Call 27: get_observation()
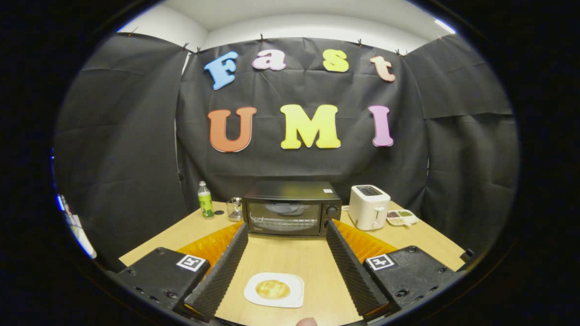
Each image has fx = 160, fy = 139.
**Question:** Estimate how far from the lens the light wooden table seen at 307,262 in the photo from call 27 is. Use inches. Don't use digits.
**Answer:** sixteen inches

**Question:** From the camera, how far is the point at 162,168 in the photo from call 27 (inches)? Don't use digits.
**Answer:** thirty inches

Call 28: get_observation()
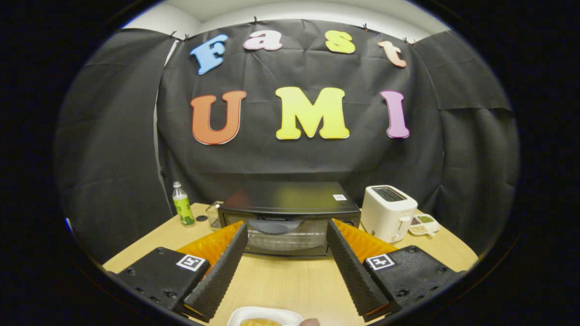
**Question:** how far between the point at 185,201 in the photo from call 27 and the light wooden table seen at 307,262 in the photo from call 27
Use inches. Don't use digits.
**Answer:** thirty-nine inches

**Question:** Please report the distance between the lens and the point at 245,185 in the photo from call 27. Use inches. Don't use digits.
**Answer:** thirty-six inches

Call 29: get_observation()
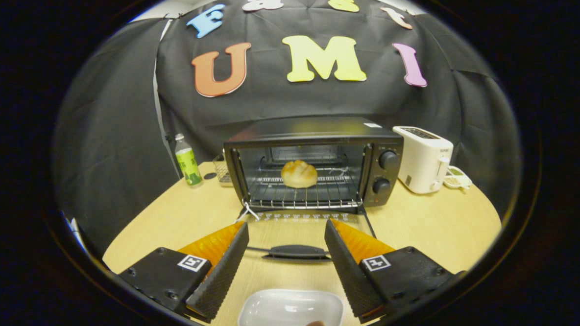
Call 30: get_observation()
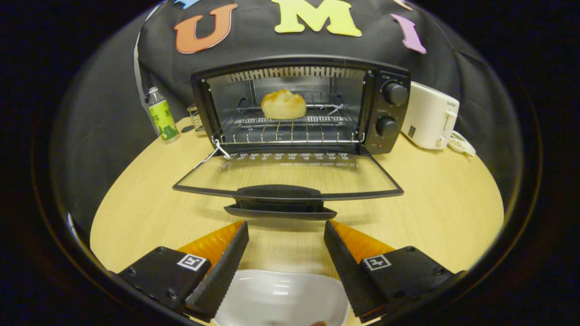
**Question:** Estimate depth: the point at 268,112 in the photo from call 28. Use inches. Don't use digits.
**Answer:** twenty-nine inches

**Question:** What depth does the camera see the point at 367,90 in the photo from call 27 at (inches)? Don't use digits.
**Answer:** thirty-six inches

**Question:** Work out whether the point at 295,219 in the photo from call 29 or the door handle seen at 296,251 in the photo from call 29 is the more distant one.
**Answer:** the point at 295,219 in the photo from call 29

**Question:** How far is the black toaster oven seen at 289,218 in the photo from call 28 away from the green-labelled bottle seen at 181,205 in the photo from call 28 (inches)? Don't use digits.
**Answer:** seventeen inches

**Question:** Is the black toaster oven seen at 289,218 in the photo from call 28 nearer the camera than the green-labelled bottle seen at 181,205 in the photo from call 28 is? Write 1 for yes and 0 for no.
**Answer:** 1

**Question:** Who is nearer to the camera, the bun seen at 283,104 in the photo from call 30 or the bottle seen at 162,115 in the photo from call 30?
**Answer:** the bun

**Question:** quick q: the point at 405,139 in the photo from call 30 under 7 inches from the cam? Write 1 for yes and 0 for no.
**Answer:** 0

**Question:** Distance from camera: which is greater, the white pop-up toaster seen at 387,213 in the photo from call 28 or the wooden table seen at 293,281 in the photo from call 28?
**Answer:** the white pop-up toaster

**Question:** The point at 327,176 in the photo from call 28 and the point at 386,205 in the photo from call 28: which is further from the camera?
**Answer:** the point at 327,176 in the photo from call 28

